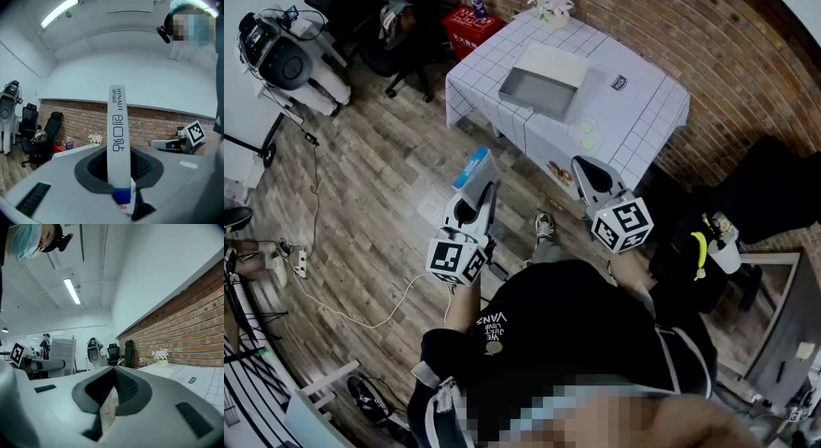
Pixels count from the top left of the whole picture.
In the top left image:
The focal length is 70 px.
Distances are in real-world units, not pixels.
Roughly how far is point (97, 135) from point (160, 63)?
1750 millimetres

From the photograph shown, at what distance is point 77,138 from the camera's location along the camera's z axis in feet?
3.434

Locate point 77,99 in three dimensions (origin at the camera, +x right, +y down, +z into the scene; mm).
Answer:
(-638, -228, 1129)

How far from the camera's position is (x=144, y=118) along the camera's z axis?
92.4 cm

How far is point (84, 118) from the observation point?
1.128 m

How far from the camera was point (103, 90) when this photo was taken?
1.041 m

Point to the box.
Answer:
(118, 130)

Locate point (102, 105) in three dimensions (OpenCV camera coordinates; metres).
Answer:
(-0.162, -0.117, 1.127)

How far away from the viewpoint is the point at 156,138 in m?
0.806

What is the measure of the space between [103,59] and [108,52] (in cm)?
35.0

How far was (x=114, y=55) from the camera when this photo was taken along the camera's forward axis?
1.267 m

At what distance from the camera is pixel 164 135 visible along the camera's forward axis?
0.790 meters

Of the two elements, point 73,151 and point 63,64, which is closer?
point 73,151

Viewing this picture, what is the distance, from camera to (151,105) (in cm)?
81.3

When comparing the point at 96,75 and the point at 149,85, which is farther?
the point at 96,75

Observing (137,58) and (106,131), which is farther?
(137,58)

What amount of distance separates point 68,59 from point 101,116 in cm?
251.0

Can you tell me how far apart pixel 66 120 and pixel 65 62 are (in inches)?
85.89
